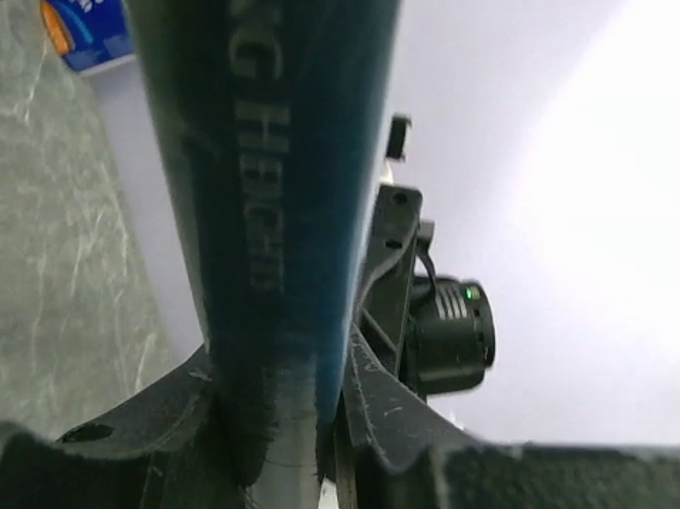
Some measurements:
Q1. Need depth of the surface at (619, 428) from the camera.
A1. 0.752 metres

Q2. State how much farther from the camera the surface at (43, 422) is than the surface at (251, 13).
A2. 0.376 metres

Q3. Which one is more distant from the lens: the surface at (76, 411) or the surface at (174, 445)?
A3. the surface at (76, 411)

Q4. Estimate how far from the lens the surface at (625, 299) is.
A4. 0.751 metres

